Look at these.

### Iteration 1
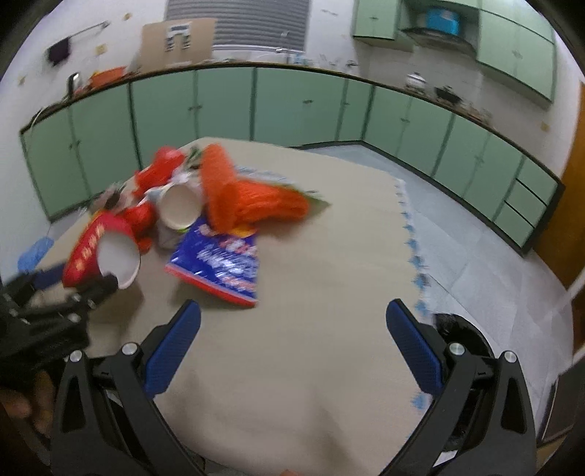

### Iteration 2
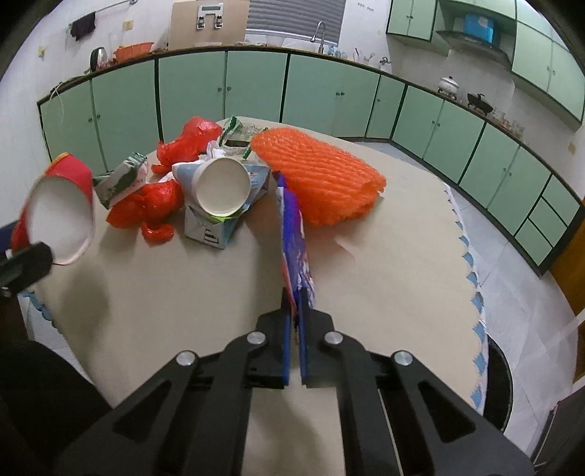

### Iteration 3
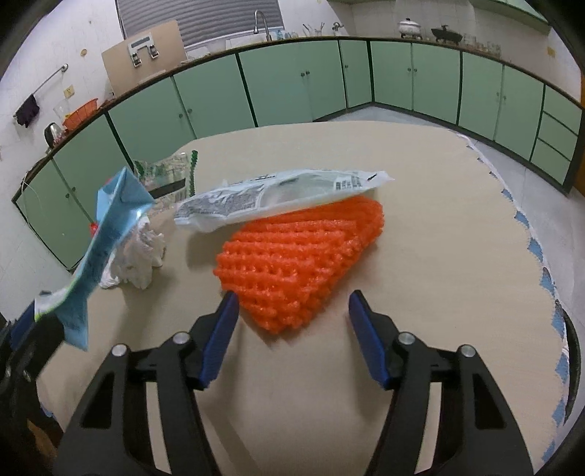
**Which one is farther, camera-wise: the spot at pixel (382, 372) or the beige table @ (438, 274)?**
The beige table @ (438, 274).

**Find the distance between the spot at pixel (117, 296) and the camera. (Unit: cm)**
16.0 cm.

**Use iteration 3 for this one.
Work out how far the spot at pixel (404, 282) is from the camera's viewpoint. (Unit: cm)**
12.9 cm.

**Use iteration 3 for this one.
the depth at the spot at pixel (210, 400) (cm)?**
9.8 cm.

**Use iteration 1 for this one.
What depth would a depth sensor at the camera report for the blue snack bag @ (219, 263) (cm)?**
21.1 cm.

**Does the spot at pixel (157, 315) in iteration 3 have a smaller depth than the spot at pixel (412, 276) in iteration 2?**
Yes.

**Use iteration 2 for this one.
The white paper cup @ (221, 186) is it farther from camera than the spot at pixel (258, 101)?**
No.

